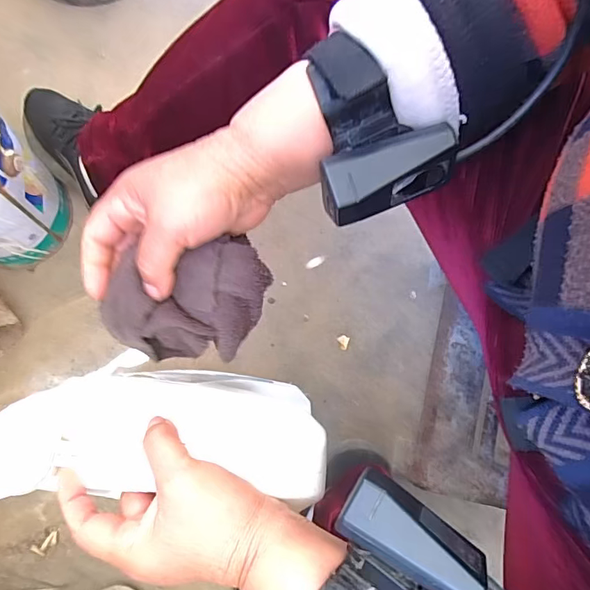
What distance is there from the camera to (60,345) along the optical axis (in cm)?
54.4

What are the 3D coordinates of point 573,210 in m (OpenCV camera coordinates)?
(0.105, -0.031, 0.187)

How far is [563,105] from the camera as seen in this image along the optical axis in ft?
0.998

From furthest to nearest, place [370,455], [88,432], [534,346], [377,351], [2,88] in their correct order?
[2,88] → [377,351] → [370,455] → [88,432] → [534,346]

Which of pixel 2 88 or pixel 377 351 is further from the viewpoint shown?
pixel 2 88

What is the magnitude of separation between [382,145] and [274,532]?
0.683 feet

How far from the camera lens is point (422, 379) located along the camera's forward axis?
561 mm

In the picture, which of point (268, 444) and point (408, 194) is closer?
point (408, 194)

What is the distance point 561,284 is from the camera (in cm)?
18.7

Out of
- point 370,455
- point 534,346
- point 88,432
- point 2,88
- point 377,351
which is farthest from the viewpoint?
point 2,88

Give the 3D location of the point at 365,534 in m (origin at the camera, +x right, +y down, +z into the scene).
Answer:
(0.034, 0.115, 0.214)

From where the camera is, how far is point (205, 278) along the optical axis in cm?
27.0

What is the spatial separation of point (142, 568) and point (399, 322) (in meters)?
0.429

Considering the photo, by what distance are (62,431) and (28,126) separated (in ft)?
1.454

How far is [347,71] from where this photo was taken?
0.777ft

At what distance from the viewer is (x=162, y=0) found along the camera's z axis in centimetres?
68.6

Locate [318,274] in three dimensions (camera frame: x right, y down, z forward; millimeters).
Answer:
(28, -25, 585)

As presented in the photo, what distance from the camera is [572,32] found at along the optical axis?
0.237 meters

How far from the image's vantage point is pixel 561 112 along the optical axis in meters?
0.307

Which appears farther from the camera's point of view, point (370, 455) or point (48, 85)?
point (48, 85)

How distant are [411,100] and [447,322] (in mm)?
287

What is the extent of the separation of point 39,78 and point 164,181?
557mm

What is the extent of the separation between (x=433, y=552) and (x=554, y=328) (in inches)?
4.45
